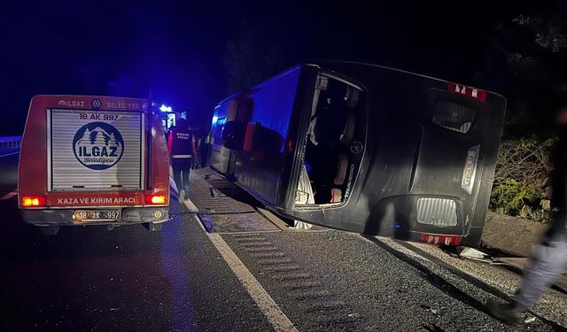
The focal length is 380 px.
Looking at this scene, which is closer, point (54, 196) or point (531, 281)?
point (531, 281)

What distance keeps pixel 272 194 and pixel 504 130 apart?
4.54m

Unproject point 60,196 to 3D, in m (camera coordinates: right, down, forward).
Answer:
(-2.90, 0.39, 4.90)

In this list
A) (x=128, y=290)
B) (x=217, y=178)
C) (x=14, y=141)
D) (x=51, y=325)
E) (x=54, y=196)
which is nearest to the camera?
(x=51, y=325)

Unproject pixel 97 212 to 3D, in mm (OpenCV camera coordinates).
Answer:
(-2483, 613, 5008)

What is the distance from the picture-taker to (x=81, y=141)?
16.5 ft

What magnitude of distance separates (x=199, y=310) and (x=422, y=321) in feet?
6.76

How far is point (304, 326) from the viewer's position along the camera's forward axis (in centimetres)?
329

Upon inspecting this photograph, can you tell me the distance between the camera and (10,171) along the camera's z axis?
41.8 feet

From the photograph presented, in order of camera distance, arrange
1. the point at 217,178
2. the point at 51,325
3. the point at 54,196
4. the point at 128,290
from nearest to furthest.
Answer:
the point at 51,325
the point at 128,290
the point at 54,196
the point at 217,178

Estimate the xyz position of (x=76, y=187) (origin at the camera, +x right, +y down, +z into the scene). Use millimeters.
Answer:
(-2758, 283, 5016)

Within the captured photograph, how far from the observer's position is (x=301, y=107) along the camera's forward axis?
415 cm

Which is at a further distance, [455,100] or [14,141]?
[14,141]

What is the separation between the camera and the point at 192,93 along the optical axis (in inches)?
1515

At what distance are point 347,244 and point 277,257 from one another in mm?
1252

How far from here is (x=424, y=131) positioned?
13.9 ft

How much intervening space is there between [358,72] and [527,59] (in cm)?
432

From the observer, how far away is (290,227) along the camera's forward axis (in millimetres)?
6480

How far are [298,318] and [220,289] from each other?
97 centimetres

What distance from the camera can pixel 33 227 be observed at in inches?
233

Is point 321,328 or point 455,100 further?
point 455,100

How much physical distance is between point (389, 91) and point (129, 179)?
359 centimetres

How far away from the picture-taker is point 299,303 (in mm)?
3719
